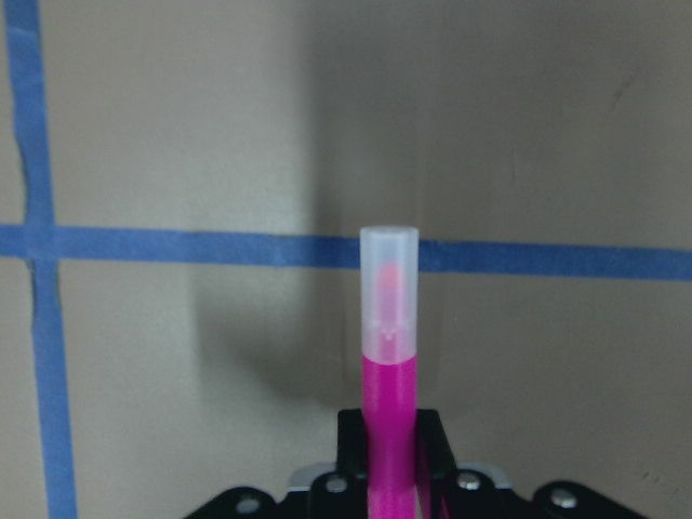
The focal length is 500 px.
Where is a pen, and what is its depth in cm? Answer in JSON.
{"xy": [389, 358], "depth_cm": 14.0}
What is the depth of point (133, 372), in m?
0.18
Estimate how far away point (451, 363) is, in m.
0.18
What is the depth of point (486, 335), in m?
0.18
